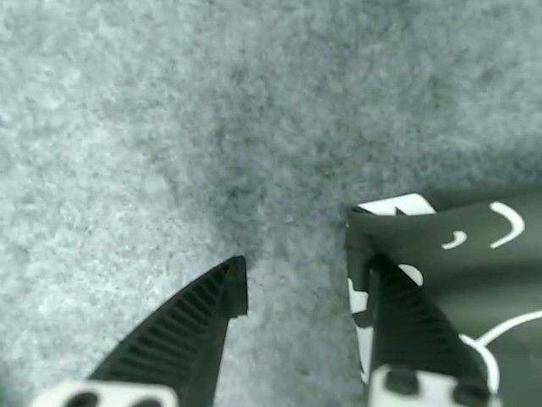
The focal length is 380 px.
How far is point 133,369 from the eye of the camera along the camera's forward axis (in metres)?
0.082

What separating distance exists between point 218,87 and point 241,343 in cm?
8.7

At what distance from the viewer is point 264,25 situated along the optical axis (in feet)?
0.336

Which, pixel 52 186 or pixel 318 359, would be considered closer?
pixel 52 186

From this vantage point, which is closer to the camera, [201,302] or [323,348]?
[201,302]

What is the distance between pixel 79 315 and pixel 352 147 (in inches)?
4.19

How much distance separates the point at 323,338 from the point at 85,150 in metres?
0.100

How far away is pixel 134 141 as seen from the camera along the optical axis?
0.112m

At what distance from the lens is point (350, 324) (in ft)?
0.441

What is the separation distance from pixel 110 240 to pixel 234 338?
54mm

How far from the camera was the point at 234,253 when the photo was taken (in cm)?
12.5

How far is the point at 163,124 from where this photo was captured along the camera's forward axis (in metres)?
0.110

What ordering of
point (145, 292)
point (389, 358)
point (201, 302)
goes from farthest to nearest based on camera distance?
point (145, 292) > point (201, 302) > point (389, 358)

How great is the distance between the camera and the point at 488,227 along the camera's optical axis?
11.0 cm

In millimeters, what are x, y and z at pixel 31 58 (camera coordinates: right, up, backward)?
(-64, 39, -104)

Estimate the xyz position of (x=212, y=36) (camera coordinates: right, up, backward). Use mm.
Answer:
(-15, 45, -103)

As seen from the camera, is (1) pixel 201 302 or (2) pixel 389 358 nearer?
(2) pixel 389 358

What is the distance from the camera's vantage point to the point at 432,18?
0.337 ft

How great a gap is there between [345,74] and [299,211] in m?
0.042

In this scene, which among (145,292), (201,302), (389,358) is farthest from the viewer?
(145,292)

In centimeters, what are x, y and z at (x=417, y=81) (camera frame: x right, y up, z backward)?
(4.2, 3.5, -10.8)

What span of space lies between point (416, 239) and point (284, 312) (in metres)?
0.050

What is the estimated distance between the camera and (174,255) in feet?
0.408
